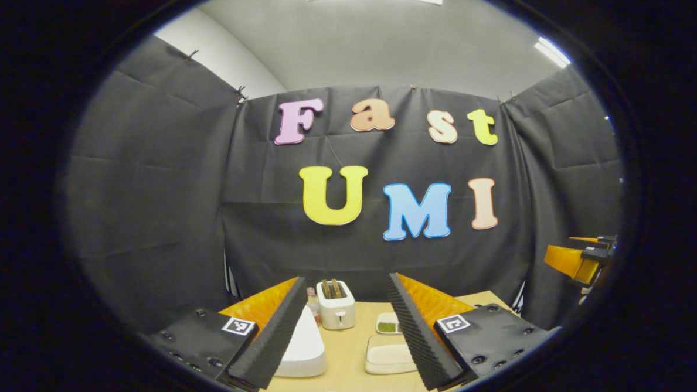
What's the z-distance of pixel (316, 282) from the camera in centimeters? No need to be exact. 93 cm
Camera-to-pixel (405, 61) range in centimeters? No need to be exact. 162 cm
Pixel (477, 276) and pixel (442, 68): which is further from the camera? Pixel (442, 68)
